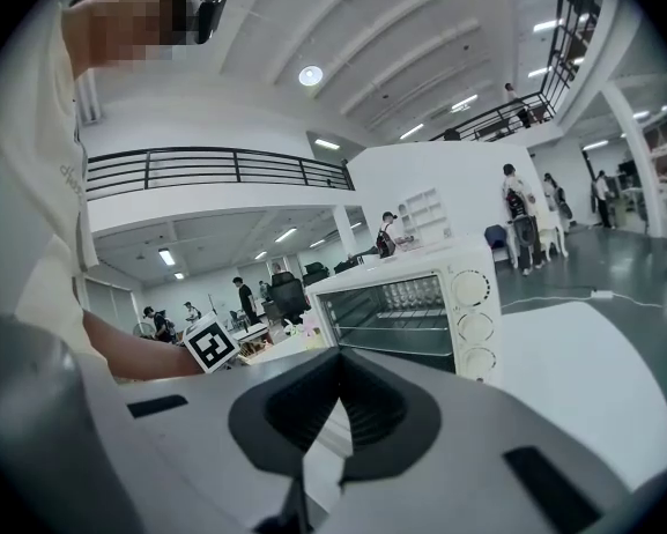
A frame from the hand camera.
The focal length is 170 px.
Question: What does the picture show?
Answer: A wide-angle view past a gripper shows a white toaster oven on a white table in a large hall, with several people in the background and railings on the upper level.

Question: Measured from the camera, is the spot at (x=441, y=118) farther than the spot at (x=482, y=231)? True or false?
Answer: True.

Question: Check whether the distance from the camera to the oven at (x=413, y=309) is below 1 meter. True or false?
Answer: True.

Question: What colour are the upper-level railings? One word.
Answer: Black

Question: Depth reading at the spot at (x=273, y=294)?
Answer: Approx. 2.36 meters.

Question: How far back from the lens is the spot at (x=494, y=312)?
Answer: Approx. 0.18 meters.

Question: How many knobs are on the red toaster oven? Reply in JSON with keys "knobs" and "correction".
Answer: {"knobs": 3, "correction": "The toaster oven is white, not red."}

